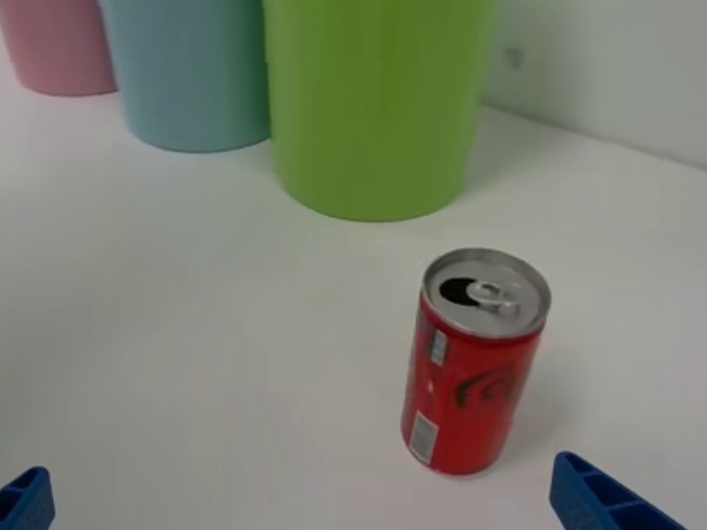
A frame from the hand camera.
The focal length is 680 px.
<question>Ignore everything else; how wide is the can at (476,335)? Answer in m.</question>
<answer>About 0.048m.</answer>
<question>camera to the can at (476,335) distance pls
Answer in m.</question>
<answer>About 0.262m.</answer>
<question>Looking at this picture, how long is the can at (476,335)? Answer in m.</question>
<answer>About 0.106m.</answer>
